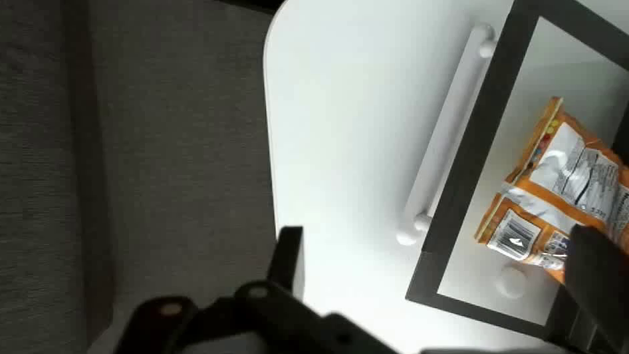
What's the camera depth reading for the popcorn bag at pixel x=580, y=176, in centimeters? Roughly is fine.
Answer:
It's 37 centimetres away.
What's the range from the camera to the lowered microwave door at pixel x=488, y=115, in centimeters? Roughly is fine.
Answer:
Somewhere near 38 centimetres.
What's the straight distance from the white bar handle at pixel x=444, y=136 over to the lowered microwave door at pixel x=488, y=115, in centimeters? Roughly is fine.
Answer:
It comes to 4 centimetres.
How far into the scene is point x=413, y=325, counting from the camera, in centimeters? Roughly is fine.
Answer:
About 44 centimetres.
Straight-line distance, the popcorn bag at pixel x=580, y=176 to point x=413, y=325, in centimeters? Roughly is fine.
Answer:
About 19 centimetres, straight-line.
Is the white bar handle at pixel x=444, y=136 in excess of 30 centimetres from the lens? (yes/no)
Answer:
Yes
